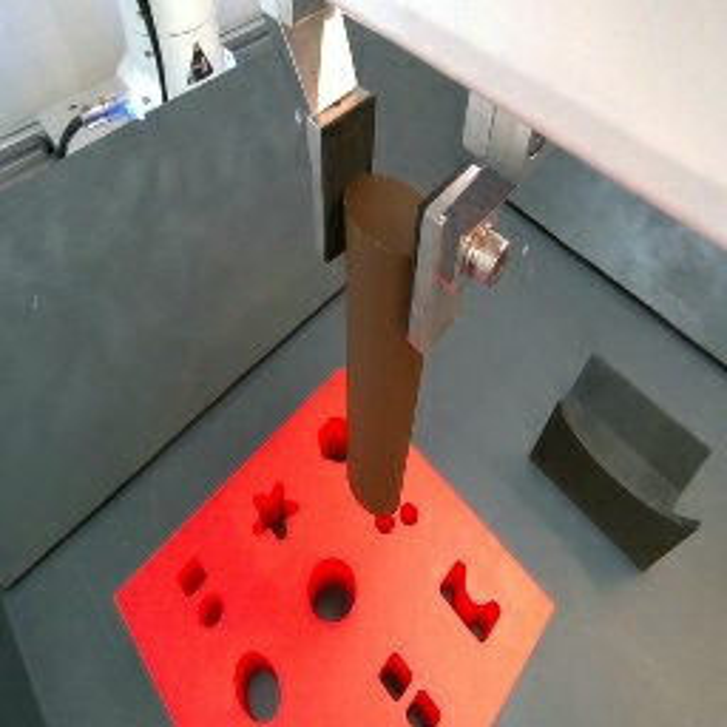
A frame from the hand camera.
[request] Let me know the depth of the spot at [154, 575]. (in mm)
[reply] about 330 mm
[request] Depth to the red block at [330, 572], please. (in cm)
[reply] about 35.4 cm
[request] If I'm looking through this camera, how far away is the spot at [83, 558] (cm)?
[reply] about 38.3 cm
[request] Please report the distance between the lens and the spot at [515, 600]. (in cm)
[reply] about 32.8 cm
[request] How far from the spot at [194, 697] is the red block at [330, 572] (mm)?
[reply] about 115 mm
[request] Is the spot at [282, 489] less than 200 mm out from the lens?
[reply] no
